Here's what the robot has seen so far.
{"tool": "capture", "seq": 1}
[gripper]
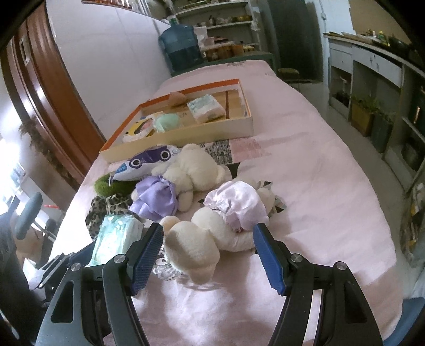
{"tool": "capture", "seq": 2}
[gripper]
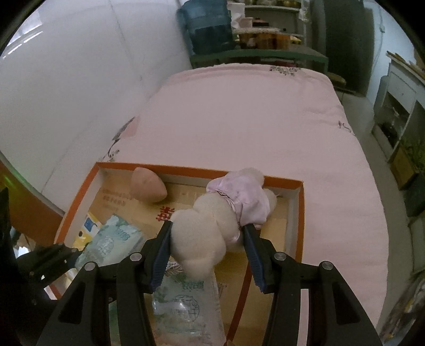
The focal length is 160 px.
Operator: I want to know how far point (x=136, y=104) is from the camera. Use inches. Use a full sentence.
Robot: By my estimate, point (x=136, y=104) is 17.1 inches from the camera.
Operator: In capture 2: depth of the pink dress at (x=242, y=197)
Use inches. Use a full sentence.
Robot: The distance from the camera to the pink dress at (x=242, y=197) is 4.6 inches.
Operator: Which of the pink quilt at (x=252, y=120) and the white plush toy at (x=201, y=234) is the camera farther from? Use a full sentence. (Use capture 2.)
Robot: Seen from the camera, of the pink quilt at (x=252, y=120) and the white plush toy at (x=201, y=234) the further one is the pink quilt.
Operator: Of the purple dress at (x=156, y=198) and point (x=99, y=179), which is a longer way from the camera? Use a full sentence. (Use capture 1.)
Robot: Ranking the purple dress at (x=156, y=198) and point (x=99, y=179) by depth, the farther comes out as point (x=99, y=179).
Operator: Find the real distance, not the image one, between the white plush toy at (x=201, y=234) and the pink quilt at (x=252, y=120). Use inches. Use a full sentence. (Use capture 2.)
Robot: The estimated distance from the pink quilt at (x=252, y=120) to the white plush toy at (x=201, y=234) is 8.8 inches.
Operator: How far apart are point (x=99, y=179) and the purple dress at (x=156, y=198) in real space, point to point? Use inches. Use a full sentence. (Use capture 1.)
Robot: The distance from point (x=99, y=179) to the purple dress at (x=156, y=198) is 4.7 inches.
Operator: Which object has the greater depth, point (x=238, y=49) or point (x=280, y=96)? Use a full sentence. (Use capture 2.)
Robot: Checking point (x=238, y=49) against point (x=280, y=96), the farther from the camera turns out to be point (x=238, y=49).
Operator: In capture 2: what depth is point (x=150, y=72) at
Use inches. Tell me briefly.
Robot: In camera coordinates, point (x=150, y=72) has a depth of 18.3 inches.
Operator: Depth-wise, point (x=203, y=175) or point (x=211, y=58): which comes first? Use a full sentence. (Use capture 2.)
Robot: Of point (x=203, y=175) and point (x=211, y=58), the camera is closer to point (x=203, y=175).
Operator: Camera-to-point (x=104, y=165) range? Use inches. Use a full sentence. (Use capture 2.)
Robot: The distance between the camera and point (x=104, y=165) comes out to 9.0 inches.
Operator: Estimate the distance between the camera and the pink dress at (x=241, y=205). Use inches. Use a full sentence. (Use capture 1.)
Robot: By my estimate, the pink dress at (x=241, y=205) is 5.1 inches from the camera.
